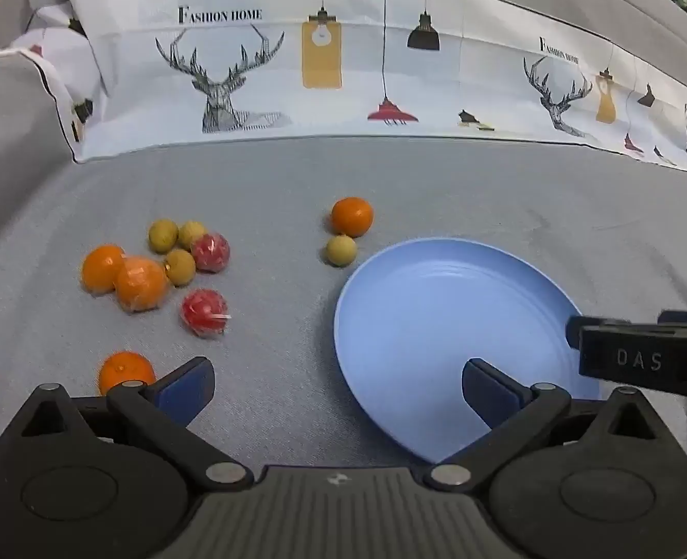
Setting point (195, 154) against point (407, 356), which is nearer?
point (407, 356)

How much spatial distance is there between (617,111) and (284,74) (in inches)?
28.46

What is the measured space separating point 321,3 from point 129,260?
18.80 inches

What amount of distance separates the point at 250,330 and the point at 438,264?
0.16 meters

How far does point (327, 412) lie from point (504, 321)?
0.16 m

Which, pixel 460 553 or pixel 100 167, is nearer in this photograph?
pixel 460 553

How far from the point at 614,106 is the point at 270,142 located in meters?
0.75

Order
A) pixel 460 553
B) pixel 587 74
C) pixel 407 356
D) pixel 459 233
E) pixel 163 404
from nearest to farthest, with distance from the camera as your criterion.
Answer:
pixel 460 553 → pixel 163 404 → pixel 407 356 → pixel 459 233 → pixel 587 74

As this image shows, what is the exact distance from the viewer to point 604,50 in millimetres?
560

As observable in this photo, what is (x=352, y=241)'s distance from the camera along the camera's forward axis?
31.5 cm

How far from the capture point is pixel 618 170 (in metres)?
0.54

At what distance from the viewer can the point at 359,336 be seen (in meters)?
0.26

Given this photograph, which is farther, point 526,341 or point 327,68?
point 327,68

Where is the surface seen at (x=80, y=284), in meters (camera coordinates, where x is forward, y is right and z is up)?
(0.266, -0.220, -0.005)

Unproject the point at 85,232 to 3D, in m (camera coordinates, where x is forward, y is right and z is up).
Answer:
(0.309, -0.250, 0.044)

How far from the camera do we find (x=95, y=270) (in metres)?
0.25

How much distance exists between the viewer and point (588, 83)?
0.60m

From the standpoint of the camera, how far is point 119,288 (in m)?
0.24

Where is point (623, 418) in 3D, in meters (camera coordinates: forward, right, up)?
(0.073, 0.071, -0.036)

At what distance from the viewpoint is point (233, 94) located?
1.639 ft

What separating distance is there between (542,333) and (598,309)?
0.282ft

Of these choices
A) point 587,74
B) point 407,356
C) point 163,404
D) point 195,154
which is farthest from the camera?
point 587,74

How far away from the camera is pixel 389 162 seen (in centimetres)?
44.1
